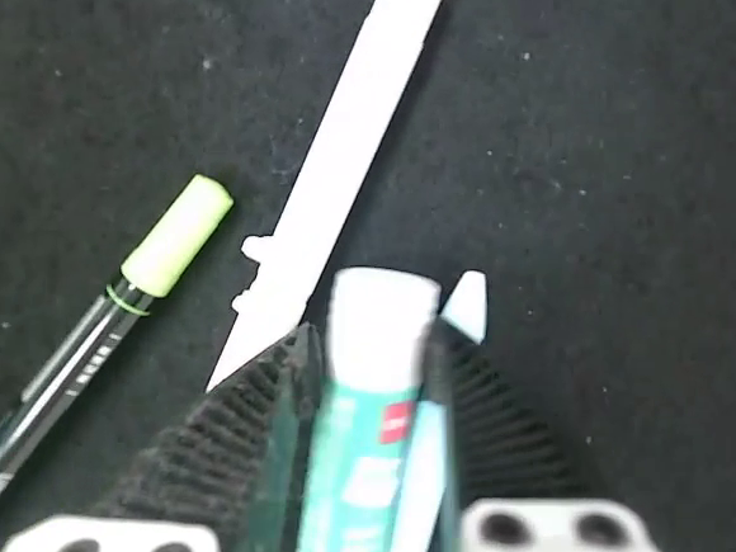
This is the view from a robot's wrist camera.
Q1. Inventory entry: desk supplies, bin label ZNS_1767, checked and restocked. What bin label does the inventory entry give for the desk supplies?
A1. The bin label is ZNS_1767.

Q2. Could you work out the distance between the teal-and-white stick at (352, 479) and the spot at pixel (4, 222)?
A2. 9.3 centimetres.

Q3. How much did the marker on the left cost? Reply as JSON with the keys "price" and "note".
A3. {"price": null, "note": "The price can't be told from the photo."}

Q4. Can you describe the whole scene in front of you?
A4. My two ridged black fingers are around a teal tube with a white top, above a dark, lightly speckled surface. A dark pen or marker with a yellow-green cap lies to the left, and a long, white, overexposed object with a pointed end runs up toward the top of the view. Part of a pale blue object shows behind the tube.

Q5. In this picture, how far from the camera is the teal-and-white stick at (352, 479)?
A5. 12.8 centimetres.

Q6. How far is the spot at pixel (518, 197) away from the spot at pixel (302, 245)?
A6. 5.1 centimetres.

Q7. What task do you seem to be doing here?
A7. Gripping a tube-shaped item

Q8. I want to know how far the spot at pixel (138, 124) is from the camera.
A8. 12.3 centimetres.

